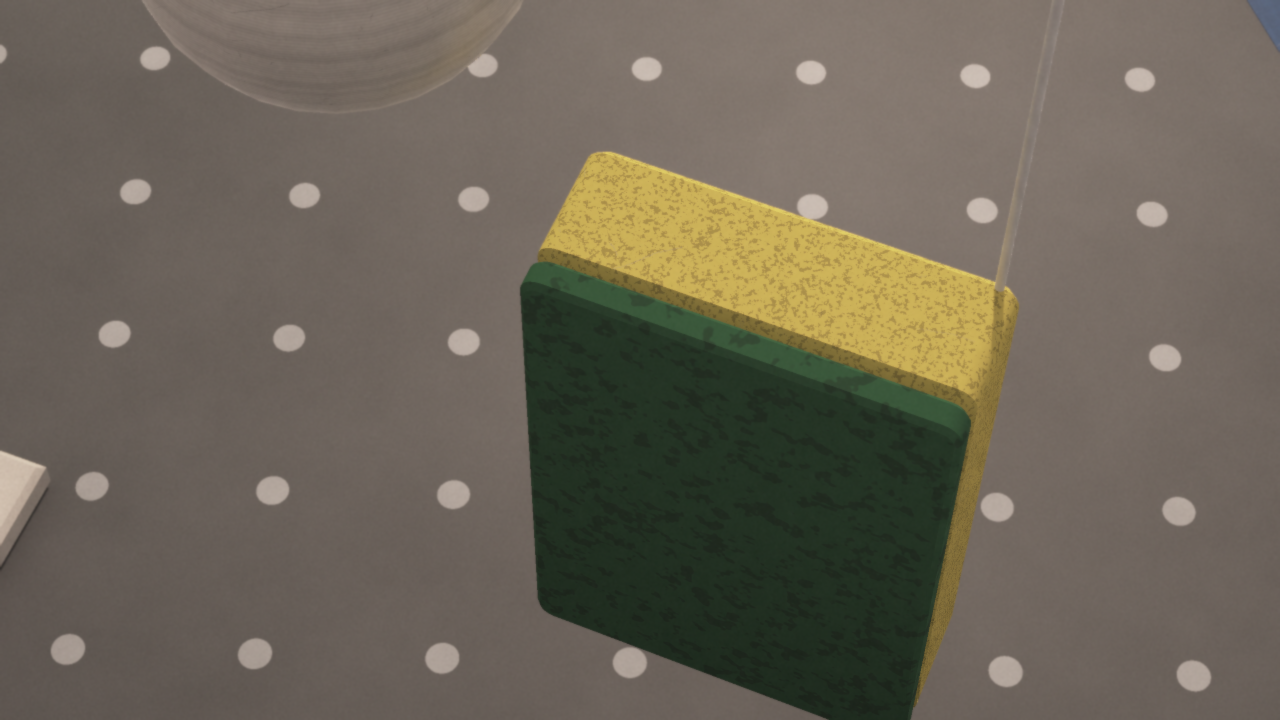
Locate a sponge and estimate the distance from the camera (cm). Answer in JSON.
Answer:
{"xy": [755, 437], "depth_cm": 45.0}

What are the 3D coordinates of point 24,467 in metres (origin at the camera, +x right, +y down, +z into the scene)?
(-0.186, 0.033, 0.843)

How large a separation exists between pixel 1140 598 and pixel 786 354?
42.7 centimetres

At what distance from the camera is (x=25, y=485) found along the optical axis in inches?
33.05

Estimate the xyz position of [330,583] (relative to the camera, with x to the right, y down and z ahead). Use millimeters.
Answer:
(-93, 67, 836)

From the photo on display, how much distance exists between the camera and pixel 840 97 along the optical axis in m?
0.934

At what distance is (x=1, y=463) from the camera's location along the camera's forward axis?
2.767 ft

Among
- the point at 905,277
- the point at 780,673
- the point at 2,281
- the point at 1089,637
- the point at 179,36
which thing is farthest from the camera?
the point at 2,281

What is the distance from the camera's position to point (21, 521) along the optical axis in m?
0.840

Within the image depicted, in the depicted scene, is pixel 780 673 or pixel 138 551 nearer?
pixel 780 673

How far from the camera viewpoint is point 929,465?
1.429 feet

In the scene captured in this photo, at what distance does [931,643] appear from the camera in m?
0.507

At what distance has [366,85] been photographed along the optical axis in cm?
40.8

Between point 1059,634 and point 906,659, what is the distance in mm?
346

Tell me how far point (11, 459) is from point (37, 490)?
1.2 centimetres

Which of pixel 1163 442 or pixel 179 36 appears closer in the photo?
pixel 179 36

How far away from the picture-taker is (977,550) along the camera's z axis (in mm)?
843

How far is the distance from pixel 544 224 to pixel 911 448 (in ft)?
1.580
